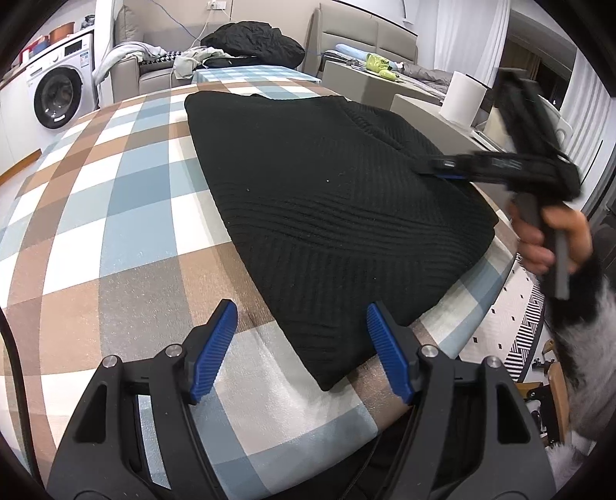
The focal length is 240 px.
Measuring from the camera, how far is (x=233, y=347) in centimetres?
12.7

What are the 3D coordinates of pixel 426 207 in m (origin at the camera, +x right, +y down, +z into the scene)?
(0.125, -0.036, 0.211)

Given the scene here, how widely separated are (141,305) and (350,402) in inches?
5.72

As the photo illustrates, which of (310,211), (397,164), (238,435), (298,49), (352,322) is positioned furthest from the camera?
(298,49)

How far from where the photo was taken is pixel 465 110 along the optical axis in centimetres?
40.1

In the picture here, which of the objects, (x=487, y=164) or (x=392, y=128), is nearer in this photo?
(x=487, y=164)

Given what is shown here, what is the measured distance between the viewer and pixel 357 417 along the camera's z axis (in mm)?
107

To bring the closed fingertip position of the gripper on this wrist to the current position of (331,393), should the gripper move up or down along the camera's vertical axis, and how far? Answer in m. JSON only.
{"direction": "down", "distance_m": 0.051}

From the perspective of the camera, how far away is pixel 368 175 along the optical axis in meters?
0.234

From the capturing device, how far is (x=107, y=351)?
10.3 cm

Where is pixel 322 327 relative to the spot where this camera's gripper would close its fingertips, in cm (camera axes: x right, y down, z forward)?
(1.3, 1.4, 0.2)

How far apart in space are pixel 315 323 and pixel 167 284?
10.3cm

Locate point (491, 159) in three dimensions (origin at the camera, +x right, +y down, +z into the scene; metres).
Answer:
(0.161, -0.072, 0.143)

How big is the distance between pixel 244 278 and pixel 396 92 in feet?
3.415

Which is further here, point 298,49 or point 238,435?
point 298,49

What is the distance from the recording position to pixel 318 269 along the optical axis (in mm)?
158

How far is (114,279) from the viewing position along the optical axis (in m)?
0.136

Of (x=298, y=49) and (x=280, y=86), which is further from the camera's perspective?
(x=298, y=49)

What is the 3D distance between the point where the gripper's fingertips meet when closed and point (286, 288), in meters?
0.020

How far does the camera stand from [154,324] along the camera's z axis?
0.125 meters

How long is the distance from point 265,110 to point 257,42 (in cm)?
178.8

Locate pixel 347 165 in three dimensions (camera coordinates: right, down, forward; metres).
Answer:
(0.051, -0.084, 0.242)

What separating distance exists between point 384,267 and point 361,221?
4.5 centimetres

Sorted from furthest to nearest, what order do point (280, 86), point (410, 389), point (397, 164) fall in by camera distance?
point (280, 86) > point (397, 164) > point (410, 389)

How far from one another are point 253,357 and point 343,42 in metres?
3.526

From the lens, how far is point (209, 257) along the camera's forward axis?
0.166 meters

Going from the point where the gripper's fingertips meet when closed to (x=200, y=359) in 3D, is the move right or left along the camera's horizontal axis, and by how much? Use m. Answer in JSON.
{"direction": "left", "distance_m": 0.035}
